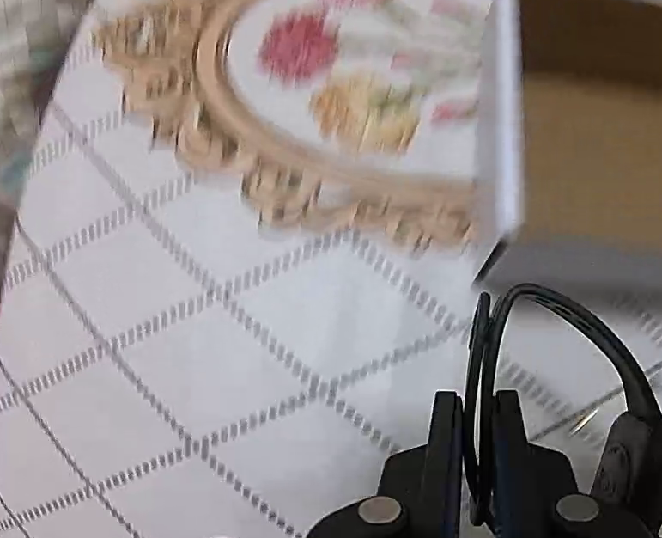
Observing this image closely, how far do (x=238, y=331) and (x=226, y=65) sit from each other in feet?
0.450

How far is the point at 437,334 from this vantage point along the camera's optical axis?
8.57 inches

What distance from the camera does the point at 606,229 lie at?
0.716 feet

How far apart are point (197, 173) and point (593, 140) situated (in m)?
0.194

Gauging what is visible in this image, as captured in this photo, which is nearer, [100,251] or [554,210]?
[554,210]

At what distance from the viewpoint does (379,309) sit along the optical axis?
8.78 inches

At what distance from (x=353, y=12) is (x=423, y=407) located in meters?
0.205

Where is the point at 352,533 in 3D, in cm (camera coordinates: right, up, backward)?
(0.1, -3.7, -6.8)

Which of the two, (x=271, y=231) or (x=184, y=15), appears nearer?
(x=271, y=231)

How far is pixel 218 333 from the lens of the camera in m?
0.228

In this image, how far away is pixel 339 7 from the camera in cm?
26.5

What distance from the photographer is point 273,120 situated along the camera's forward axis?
0.822 ft

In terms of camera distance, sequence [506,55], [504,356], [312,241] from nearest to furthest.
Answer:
[506,55], [504,356], [312,241]

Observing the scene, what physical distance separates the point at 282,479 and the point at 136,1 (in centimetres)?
27.9

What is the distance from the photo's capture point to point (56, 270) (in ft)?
0.805

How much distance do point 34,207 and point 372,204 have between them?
7.29 inches

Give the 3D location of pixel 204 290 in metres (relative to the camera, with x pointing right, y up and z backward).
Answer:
(-0.057, -0.009, -0.234)

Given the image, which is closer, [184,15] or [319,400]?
[319,400]

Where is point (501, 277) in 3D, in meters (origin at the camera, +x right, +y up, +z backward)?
(0.069, -0.003, -0.207)

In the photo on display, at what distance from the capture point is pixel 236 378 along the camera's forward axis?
8.77 inches

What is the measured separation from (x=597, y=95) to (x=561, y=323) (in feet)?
0.401

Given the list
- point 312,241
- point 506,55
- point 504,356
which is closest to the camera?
point 506,55

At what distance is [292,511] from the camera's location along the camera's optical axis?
8.14 inches
